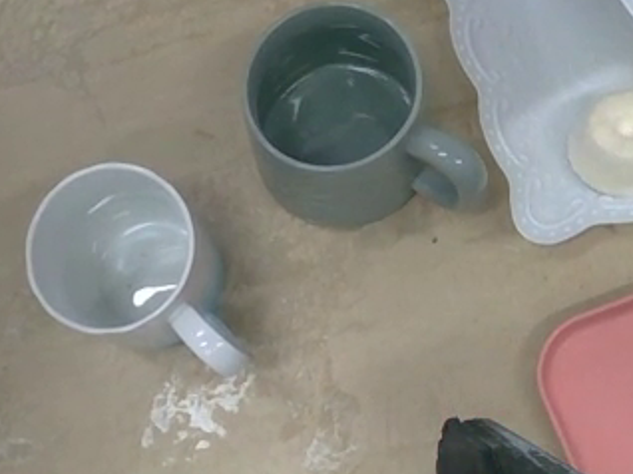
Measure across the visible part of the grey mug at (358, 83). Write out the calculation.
Actual span ~ 11.3 cm
Opposite edges: (347, 4), (377, 219)
Apparent span = sqrt((377 - 347)**2 + (219 - 4)**2) = 217 px
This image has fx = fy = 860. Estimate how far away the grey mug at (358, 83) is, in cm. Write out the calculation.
Distance from the camera = focal length * actual span / apparent span = 860 * 11.3 / 217 = 44.8 cm
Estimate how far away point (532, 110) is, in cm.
48.0
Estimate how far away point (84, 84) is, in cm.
54.2
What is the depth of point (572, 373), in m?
0.456
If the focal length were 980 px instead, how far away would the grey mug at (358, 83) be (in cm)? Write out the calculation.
Distance from the camera = focal length * actual span / apparent span = 980 * 11.3 / 217 = 51.0 cm
